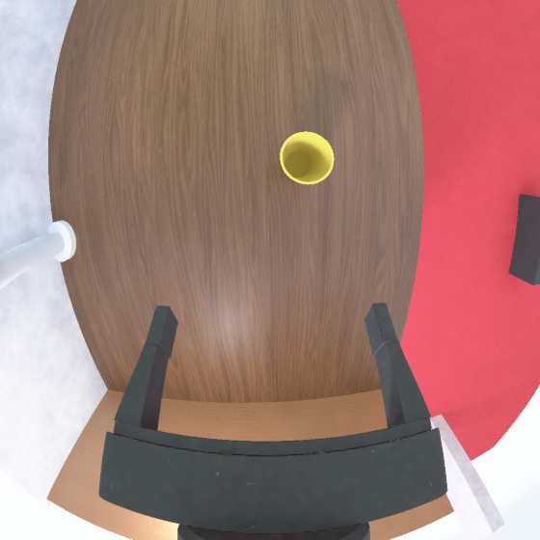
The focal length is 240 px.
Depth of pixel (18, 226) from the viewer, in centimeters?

28.4 centimeters

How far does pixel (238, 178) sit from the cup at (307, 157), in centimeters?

12.0 centimeters

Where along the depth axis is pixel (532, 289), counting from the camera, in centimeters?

122.6 centimeters

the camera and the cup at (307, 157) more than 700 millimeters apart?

No

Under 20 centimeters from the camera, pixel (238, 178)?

No

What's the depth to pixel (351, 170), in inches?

15.1 inches

